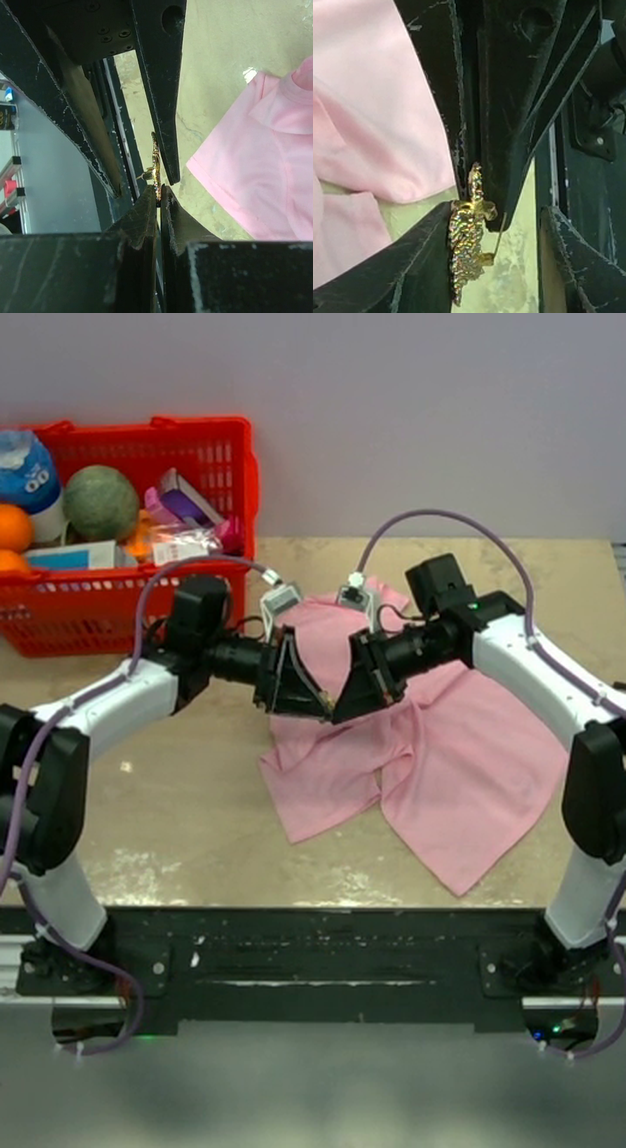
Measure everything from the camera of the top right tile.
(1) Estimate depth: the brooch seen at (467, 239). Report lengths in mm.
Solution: 139 millimeters
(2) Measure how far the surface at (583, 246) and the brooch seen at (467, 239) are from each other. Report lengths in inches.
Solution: 1.7 inches
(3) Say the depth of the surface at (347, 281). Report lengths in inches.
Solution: 3.5 inches
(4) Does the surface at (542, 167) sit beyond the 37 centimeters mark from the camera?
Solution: yep
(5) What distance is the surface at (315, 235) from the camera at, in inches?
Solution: 11.8 inches
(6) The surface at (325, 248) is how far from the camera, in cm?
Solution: 30.5 centimeters
